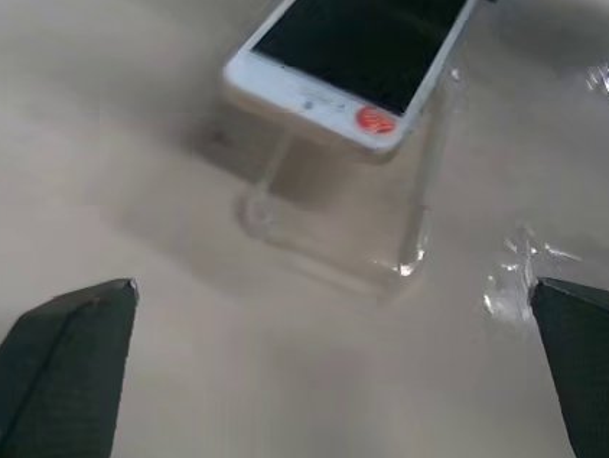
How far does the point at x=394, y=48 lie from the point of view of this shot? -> The depth is 0.201 metres.
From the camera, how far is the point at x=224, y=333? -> About 0.155 metres from the camera.
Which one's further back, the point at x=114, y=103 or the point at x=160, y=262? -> It's the point at x=114, y=103.
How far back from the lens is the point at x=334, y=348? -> I'd say 0.159 metres.
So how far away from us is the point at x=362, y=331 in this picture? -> Approximately 0.166 metres.
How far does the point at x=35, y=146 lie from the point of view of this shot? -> Around 0.180 metres.
